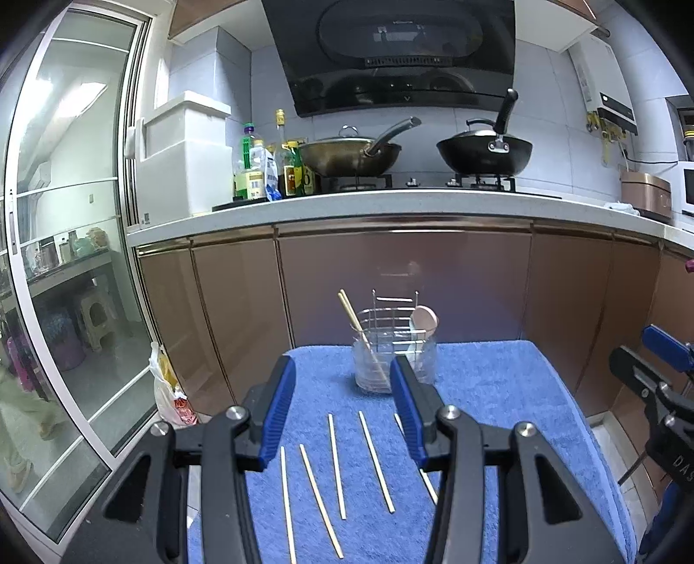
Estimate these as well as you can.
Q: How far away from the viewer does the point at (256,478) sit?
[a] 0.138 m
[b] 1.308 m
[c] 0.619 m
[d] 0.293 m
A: d
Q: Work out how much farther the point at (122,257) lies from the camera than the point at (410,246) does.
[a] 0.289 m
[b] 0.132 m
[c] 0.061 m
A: a
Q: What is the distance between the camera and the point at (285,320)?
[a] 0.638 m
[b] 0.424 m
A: a
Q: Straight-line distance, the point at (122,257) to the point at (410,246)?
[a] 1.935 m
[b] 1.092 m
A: b
